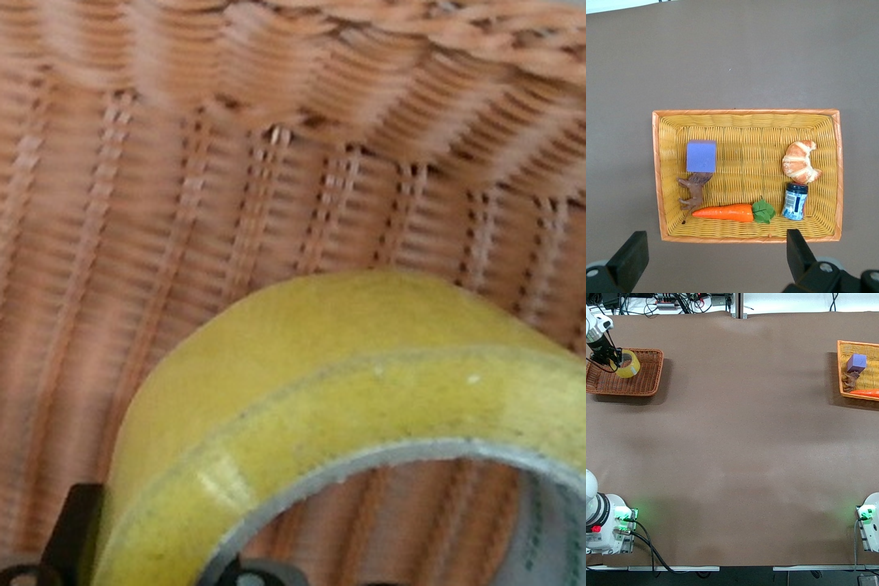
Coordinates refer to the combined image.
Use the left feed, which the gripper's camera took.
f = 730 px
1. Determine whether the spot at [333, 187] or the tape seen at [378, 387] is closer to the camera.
tape seen at [378, 387]
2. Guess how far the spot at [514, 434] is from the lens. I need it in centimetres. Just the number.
11.1
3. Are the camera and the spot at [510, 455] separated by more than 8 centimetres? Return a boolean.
True
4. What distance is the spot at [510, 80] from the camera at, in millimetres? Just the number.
172
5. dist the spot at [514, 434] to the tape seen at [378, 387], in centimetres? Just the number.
2.1
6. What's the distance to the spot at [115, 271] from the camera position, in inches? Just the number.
8.3
